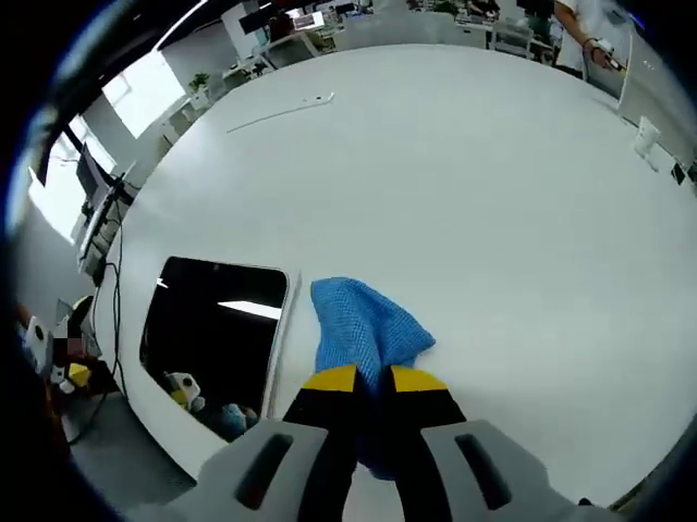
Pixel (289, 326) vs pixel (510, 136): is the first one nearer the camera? yep
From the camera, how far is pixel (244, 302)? ~17.2 centimeters
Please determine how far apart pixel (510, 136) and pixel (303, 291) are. ~30.3 centimeters
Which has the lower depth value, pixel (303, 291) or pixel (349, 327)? pixel (349, 327)
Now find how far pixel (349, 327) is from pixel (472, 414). ~9.8 centimeters
